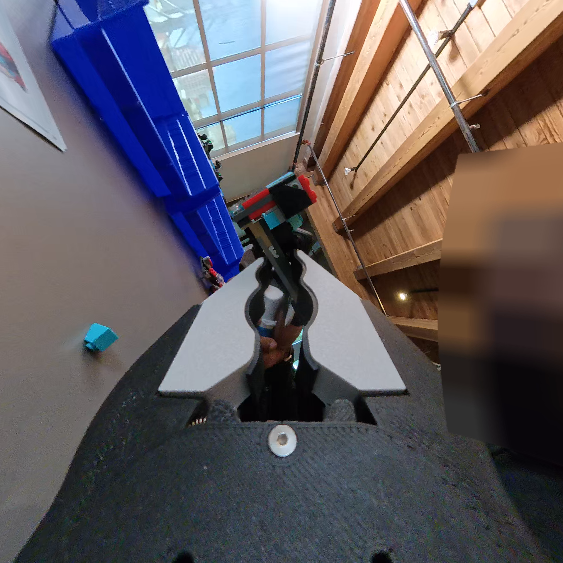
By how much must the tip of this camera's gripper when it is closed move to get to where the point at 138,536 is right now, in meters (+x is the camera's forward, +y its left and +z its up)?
(-0.114, 0.024, -0.058)

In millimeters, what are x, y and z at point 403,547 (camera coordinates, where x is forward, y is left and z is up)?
(38, -20, -42)

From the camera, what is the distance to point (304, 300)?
0.106m

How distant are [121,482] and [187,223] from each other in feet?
1.448

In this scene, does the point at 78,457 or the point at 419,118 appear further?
the point at 419,118

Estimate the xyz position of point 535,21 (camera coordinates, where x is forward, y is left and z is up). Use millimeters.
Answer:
(1471, -1580, 1617)

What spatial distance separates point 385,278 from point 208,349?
5.087m

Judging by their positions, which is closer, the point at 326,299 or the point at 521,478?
the point at 326,299

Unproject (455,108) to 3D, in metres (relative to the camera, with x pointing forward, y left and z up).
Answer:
(1.834, -1.353, 1.346)

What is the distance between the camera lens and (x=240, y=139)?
162.81 inches

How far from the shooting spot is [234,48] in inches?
106.82

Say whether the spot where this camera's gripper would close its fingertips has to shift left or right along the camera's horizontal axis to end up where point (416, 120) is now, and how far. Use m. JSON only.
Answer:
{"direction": "right", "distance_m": 1.613}

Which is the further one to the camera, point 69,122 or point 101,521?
point 69,122

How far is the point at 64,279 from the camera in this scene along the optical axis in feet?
0.409

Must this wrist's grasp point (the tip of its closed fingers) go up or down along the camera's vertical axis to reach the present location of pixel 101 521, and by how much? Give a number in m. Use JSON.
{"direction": "down", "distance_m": 0.057}

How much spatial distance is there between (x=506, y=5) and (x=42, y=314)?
321.5cm

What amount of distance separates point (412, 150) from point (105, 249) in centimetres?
329.9

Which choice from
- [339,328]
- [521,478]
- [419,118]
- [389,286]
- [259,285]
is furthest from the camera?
[389,286]

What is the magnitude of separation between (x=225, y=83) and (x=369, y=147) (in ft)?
7.444

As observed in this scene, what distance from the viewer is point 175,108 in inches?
20.28

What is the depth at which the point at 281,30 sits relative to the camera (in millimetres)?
2697

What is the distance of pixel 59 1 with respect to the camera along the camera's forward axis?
11.63 inches

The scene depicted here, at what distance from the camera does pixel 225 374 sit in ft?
0.222

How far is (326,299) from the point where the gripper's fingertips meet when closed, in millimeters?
64

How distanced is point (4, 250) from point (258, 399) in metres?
0.196

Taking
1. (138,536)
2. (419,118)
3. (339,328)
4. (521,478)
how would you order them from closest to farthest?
(138,536)
(339,328)
(521,478)
(419,118)

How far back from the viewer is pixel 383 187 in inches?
135.49
